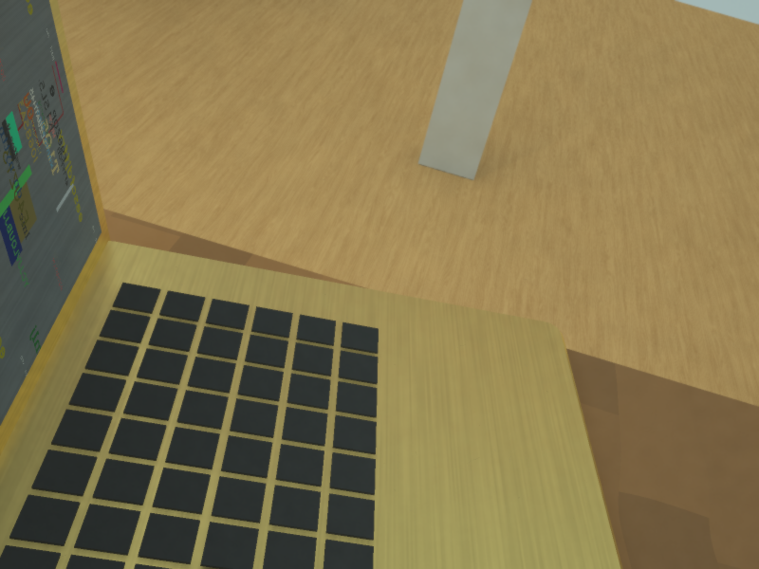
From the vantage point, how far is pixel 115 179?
1.70m

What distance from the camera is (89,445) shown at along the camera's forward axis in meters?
0.28

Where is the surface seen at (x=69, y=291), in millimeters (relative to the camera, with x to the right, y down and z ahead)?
(-122, 3, 332)

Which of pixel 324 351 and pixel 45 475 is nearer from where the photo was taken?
pixel 45 475

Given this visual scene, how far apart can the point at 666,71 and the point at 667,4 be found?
101.2 centimetres

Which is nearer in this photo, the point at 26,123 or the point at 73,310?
the point at 26,123

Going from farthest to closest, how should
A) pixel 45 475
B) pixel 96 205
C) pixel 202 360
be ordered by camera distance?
1. pixel 96 205
2. pixel 202 360
3. pixel 45 475

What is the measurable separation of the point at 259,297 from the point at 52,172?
0.331 feet

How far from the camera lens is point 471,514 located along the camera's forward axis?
0.978 feet

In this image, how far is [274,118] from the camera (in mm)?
2082

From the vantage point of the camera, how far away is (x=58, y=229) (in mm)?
320

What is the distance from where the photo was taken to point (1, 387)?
0.898 ft

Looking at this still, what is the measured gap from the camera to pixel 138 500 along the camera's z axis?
0.890 ft

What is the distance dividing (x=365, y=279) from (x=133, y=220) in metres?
1.21

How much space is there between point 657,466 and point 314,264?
1.29 meters

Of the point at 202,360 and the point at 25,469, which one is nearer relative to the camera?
the point at 25,469

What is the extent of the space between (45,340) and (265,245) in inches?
52.50

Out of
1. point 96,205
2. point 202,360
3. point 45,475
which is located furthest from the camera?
point 96,205

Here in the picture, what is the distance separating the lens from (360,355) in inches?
13.88

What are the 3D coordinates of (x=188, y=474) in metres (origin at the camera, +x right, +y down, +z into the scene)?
(-0.064, 0.064, 0.284)

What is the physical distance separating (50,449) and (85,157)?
0.13 m

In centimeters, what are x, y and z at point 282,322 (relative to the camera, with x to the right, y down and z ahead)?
(-4.1, 1.6, 35.8)

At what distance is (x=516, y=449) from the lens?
32.9 cm
